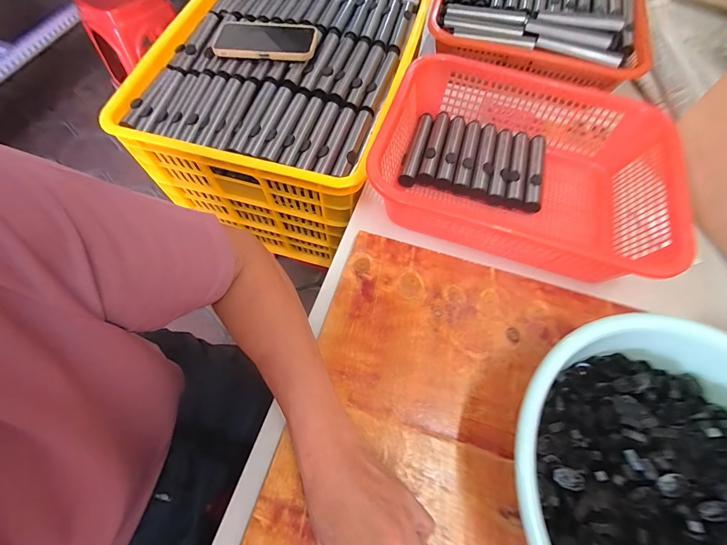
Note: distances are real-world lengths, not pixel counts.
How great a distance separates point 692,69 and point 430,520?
2.974 ft

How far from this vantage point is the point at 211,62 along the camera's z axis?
557 millimetres

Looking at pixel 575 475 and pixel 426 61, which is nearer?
pixel 575 475

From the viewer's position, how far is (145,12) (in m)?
1.17

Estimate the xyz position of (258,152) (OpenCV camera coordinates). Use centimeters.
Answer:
(-15.5, -17.7, 49.2)

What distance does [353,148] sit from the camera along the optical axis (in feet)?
1.66

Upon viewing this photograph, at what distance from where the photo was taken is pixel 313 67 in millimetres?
554

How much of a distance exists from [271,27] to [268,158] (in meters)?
0.27

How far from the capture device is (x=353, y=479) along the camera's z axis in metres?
0.28

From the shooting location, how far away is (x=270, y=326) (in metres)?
0.32

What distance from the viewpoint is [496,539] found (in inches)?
12.62

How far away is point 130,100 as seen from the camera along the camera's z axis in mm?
530

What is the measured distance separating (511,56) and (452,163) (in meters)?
0.26

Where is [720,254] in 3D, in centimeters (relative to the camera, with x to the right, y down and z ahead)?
(54.1, -2.7, 50.5)

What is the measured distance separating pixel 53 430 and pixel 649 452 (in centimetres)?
45.8

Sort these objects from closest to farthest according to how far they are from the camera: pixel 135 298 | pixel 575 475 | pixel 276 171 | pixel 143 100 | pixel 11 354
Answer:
pixel 11 354 → pixel 135 298 → pixel 575 475 → pixel 276 171 → pixel 143 100

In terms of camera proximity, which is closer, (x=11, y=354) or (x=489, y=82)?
(x=11, y=354)

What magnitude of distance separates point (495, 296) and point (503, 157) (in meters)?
0.23

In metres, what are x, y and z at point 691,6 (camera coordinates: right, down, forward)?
(0.776, -0.631, 0.788)

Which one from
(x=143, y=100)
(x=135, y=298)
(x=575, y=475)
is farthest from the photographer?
(x=143, y=100)

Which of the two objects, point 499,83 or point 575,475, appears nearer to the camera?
point 575,475

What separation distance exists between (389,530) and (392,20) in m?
0.77

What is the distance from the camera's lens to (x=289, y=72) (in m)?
0.54
